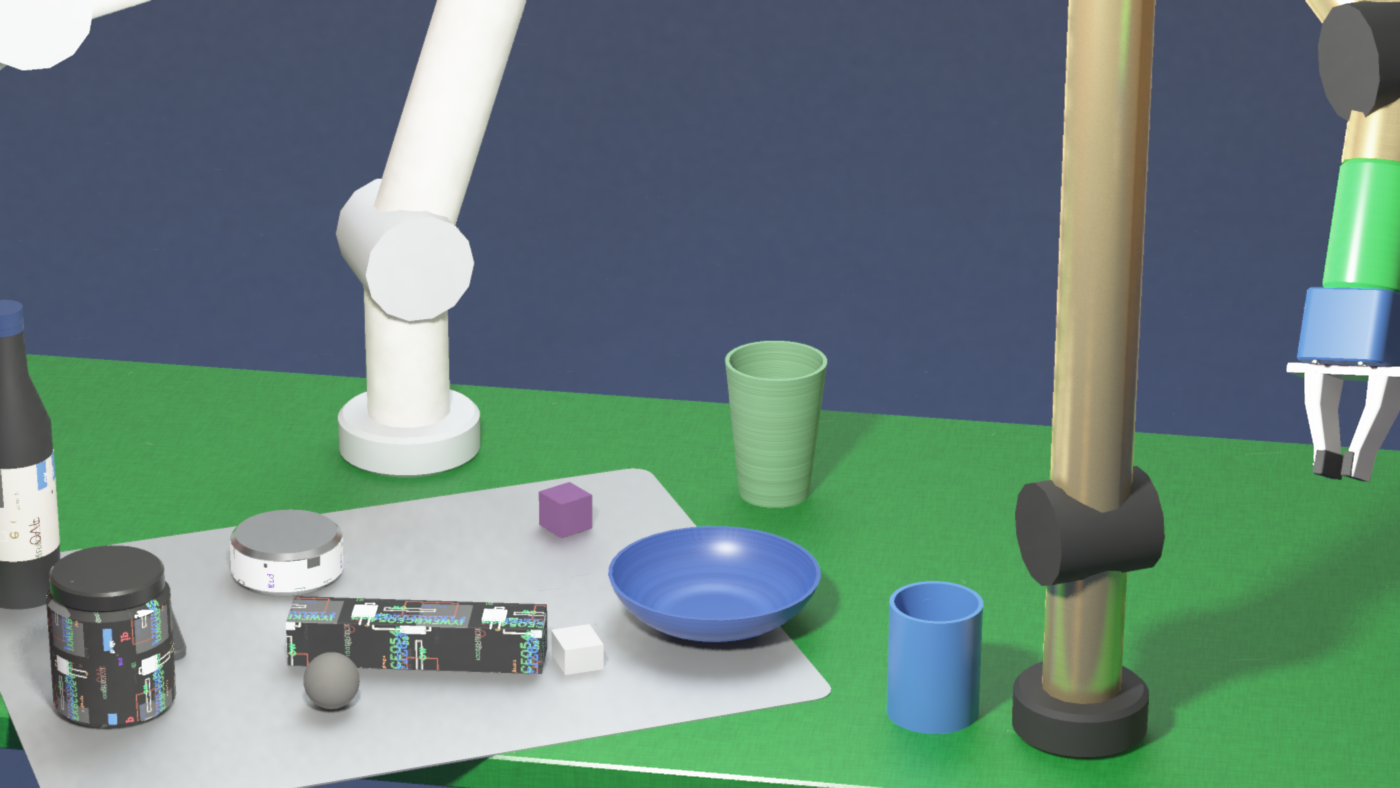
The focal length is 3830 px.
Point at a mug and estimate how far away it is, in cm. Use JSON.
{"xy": [934, 657], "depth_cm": 266.8}
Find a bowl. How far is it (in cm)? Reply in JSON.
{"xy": [714, 581], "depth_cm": 289.1}
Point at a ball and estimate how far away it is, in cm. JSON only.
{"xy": [331, 680], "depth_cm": 269.5}
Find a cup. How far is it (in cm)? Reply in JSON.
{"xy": [775, 419], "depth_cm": 299.1}
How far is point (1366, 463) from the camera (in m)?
2.285
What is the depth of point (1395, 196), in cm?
228.6
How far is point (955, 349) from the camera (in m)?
5.402
